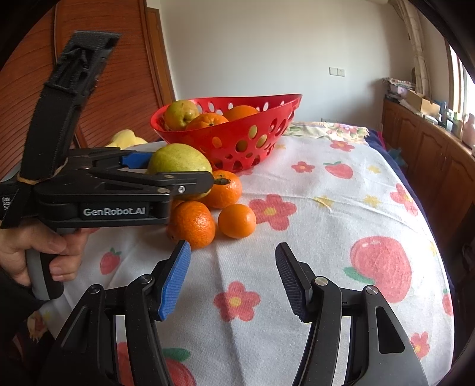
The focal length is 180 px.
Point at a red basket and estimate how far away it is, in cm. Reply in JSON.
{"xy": [216, 142], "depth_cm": 20.2}
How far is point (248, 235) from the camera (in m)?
0.166
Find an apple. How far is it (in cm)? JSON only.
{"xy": [180, 113], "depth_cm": 25.8}
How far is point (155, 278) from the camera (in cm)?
7.4
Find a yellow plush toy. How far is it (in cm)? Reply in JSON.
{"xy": [124, 138], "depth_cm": 66.7}
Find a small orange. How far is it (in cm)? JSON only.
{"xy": [236, 220], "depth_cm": 16.4}
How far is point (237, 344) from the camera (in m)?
0.097
